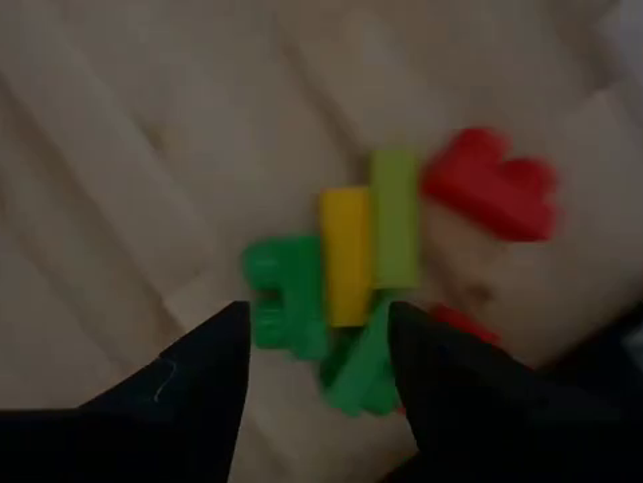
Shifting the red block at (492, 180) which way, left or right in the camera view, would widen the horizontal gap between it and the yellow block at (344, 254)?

right

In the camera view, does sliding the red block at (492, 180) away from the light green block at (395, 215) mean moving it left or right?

right

